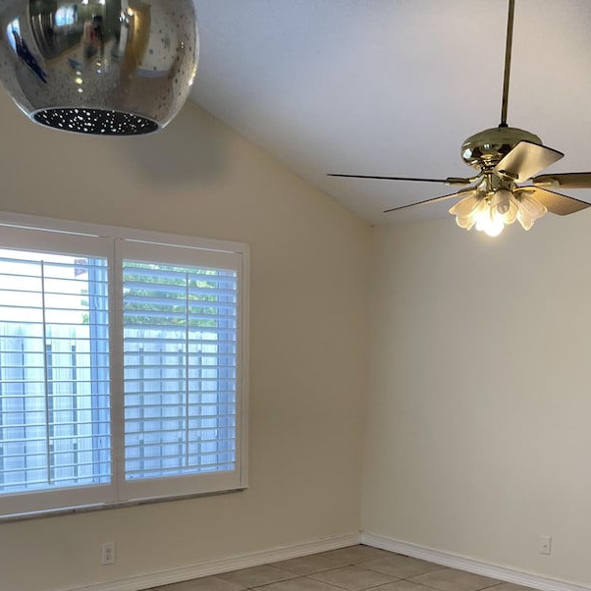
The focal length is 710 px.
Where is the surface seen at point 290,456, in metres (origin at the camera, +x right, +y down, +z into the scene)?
(-0.04, 1.09, 4.79)

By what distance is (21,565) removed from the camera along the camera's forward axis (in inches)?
143

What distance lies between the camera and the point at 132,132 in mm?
993

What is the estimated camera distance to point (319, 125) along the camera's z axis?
13.7 feet

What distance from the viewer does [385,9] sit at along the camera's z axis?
3066 millimetres

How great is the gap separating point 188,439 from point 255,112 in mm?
2010

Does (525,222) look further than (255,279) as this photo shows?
No

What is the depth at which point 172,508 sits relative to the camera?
13.9 ft

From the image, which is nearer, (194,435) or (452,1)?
(452,1)

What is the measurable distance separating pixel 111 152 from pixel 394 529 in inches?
126

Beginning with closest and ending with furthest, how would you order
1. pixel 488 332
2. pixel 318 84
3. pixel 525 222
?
pixel 525 222, pixel 318 84, pixel 488 332

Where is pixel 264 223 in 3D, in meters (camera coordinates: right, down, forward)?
(-0.21, -0.48, 4.70)

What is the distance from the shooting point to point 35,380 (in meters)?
3.65

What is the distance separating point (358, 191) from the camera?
15.9 feet

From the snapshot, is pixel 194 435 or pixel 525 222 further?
pixel 194 435

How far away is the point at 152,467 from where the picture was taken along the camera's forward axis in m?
4.13

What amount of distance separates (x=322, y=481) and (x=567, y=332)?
1.95 meters

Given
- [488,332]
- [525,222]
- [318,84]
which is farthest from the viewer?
[488,332]

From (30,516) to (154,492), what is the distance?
0.73 m

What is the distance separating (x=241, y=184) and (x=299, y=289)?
83 centimetres

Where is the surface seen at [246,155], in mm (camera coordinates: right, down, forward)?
(-318, -914, 4640)

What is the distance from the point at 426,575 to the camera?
176 inches

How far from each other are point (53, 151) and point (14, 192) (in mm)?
317
